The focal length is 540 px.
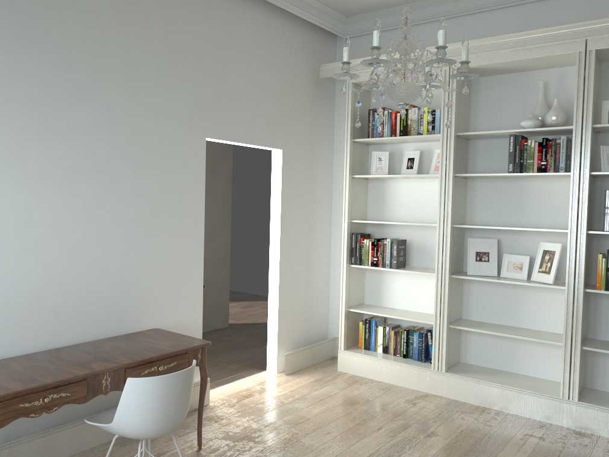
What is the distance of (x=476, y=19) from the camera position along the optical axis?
4.51m

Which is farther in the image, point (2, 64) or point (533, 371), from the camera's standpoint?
point (533, 371)

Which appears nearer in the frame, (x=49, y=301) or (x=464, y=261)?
(x=49, y=301)

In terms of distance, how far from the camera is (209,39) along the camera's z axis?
400cm

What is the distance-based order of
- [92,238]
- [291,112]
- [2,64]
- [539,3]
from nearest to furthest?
[2,64]
[92,238]
[539,3]
[291,112]

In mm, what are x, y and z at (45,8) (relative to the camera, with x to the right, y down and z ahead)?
(-1457, -1239, 3017)

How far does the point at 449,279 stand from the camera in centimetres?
431

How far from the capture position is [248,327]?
21.7 ft

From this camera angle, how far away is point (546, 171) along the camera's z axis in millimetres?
3906

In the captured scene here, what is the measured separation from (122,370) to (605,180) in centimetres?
355

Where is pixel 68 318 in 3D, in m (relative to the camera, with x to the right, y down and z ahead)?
(-1.42, 0.54, 3.21)

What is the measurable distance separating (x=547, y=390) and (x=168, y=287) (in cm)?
287

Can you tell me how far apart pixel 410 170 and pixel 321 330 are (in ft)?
5.98

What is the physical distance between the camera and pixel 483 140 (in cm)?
449

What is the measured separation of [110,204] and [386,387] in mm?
2678

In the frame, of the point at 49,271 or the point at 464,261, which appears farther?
the point at 464,261

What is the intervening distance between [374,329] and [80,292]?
2.64 m

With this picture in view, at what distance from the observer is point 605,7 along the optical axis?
394 centimetres

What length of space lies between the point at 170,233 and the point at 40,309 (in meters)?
1.01

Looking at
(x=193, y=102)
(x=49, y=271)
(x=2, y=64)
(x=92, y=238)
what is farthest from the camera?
(x=193, y=102)

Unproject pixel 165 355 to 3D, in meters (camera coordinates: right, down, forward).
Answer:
(-0.78, 0.71, 3.01)

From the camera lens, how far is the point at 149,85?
3.59 metres

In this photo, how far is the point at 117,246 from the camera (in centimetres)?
346
